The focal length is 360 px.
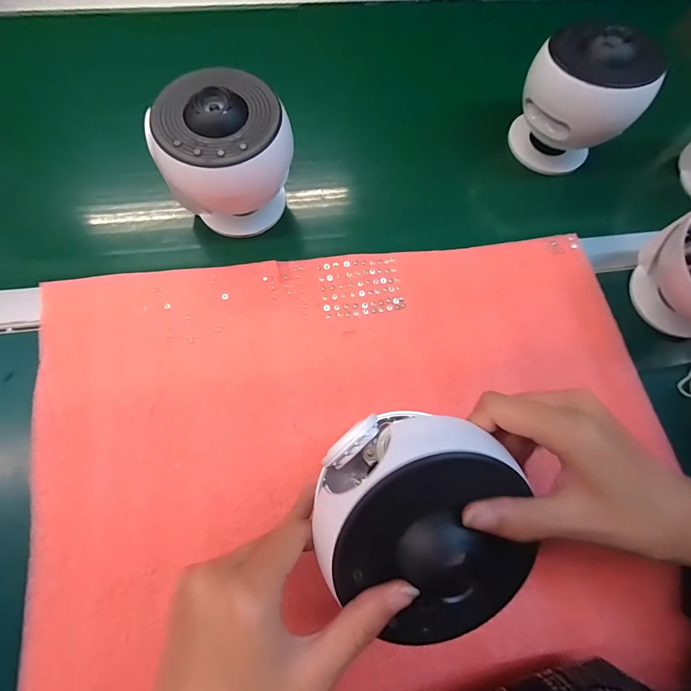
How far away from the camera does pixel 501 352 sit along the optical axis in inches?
13.15

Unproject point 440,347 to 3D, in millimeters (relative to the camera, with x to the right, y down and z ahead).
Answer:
(88, 1, 334)

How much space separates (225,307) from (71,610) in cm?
25.3

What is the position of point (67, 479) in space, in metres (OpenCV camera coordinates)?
(-0.218, 0.105, 0.280)

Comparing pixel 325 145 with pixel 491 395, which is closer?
pixel 491 395

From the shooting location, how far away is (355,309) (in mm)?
342

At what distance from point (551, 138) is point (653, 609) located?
424 mm

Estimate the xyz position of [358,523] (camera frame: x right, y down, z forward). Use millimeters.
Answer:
(6, 80, 162)

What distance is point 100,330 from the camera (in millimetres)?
319

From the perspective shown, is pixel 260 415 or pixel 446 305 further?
pixel 446 305

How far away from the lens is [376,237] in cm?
65.0

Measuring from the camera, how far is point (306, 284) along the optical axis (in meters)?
0.35

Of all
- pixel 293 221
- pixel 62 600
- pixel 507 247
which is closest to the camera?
pixel 62 600

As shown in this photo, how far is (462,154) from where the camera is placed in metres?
0.53

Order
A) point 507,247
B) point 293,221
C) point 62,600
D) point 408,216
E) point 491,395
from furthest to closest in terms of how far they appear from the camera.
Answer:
1. point 408,216
2. point 293,221
3. point 507,247
4. point 62,600
5. point 491,395

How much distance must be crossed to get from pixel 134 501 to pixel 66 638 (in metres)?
0.09

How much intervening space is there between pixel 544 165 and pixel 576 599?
1.409 feet

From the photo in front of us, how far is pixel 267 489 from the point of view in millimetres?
289

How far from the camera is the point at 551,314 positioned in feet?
1.14

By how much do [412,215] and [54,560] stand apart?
0.61 meters

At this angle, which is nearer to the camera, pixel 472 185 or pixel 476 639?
pixel 476 639

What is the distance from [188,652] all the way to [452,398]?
0.25m

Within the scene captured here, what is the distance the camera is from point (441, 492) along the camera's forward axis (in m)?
0.17
